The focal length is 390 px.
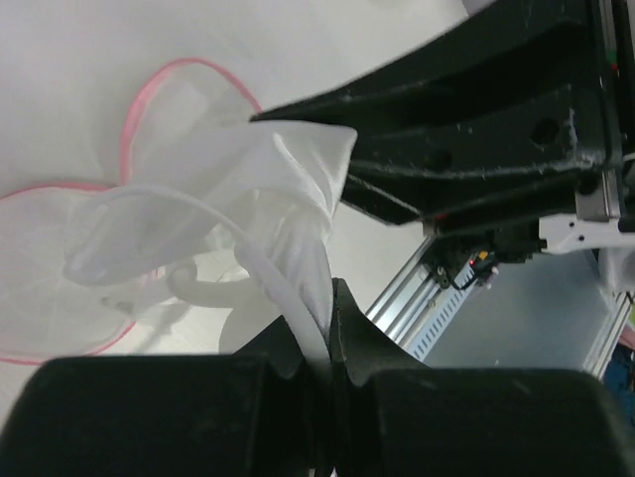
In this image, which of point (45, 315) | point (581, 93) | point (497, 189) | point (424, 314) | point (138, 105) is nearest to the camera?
point (581, 93)

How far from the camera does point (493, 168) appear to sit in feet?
0.391

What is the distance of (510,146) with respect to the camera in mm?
116

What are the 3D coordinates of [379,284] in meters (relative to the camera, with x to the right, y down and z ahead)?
(0.081, 0.064, 0.550)

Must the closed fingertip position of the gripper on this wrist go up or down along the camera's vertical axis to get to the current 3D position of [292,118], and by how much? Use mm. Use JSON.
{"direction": "up", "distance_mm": 68}

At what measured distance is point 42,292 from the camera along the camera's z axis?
0.348 metres

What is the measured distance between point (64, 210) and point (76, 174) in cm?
3.5

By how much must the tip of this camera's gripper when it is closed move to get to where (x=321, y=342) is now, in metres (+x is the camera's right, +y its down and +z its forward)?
(-0.001, 0.005, -0.057)

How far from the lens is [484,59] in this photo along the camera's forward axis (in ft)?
0.406

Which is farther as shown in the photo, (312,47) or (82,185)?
(312,47)

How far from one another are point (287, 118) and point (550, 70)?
0.308 feet

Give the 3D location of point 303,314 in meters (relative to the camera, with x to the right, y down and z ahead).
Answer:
(-0.005, 0.020, 0.103)

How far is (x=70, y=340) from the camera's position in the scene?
35.8 centimetres

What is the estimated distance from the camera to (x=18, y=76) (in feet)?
1.114

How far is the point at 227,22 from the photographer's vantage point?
437 millimetres

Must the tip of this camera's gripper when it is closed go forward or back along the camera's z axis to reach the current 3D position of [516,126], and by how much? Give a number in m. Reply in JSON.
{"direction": "back", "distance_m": 0.033}

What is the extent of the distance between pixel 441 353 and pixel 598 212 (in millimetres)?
542

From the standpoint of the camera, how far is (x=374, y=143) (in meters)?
0.144

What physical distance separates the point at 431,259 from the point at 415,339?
123 millimetres

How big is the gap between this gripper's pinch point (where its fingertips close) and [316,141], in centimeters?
5.7

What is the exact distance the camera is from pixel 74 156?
36.1 centimetres

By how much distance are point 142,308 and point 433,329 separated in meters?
0.420

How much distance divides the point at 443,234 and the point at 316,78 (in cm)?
37.8

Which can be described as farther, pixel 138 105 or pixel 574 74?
pixel 138 105

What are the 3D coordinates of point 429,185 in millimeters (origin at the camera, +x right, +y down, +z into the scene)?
(46, -23, 168)

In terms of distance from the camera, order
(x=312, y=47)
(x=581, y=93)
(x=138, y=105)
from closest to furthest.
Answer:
(x=581, y=93) < (x=138, y=105) < (x=312, y=47)

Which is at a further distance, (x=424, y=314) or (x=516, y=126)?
(x=424, y=314)
